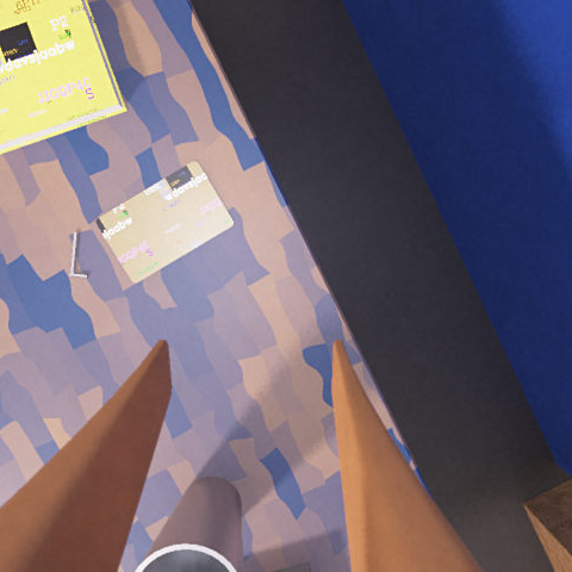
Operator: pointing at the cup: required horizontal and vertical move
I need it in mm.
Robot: Left 43 mm, then down 177 mm
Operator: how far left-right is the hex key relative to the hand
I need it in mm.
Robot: Left 145 mm
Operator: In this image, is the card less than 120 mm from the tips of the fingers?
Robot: Nope
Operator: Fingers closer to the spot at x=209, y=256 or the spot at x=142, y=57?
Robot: The spot at x=209, y=256
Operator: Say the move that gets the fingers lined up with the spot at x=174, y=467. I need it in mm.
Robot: Left 78 mm, then down 204 mm
